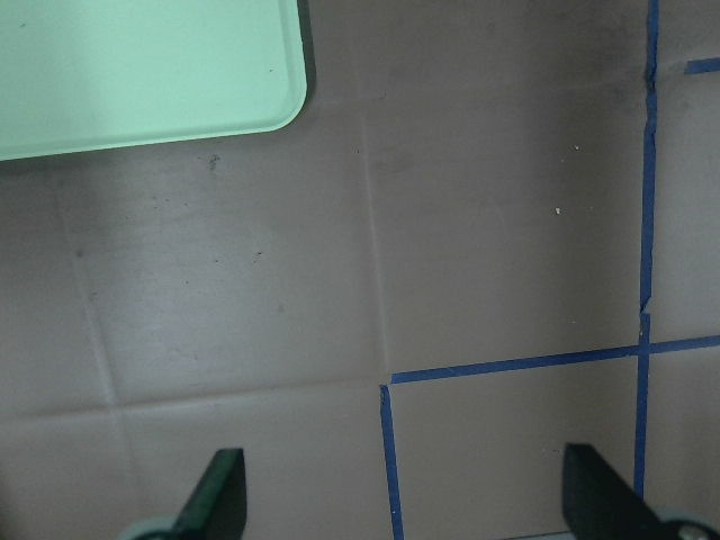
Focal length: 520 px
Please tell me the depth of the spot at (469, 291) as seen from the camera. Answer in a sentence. Measured from the camera, the spot at (469, 291) is 45.3 centimetres away.
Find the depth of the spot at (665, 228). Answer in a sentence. The estimated depth of the spot at (665, 228) from the camera is 44.4 centimetres.
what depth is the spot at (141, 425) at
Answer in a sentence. The range from the camera to the spot at (141, 425) is 47.3 centimetres.
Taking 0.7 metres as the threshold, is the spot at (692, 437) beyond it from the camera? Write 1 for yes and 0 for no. 0
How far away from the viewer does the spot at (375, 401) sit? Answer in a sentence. Along the camera's viewing axis, the spot at (375, 401) is 47.6 centimetres out.
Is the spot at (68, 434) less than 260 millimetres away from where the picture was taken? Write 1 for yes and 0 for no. 0
